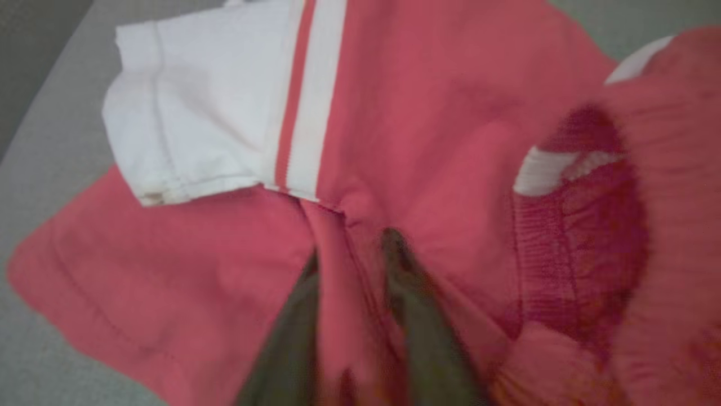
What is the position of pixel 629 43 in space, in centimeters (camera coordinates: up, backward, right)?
(10.5, -15.8, 16.5)

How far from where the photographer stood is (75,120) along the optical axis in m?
0.136

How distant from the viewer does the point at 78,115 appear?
0.447ft

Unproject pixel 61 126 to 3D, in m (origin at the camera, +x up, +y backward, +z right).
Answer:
(0.047, -0.135, -0.157)

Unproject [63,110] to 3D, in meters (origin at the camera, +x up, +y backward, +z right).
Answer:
(0.056, -0.138, -0.159)

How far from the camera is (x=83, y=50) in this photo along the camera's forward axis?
14.7 cm

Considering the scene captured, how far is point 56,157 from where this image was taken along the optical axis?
0.427ft

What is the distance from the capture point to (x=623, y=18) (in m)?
0.164

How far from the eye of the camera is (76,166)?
12.8cm

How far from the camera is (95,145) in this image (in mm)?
134

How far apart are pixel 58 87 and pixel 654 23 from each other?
367 millimetres

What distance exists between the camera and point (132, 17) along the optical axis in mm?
153

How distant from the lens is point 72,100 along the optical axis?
0.456 ft
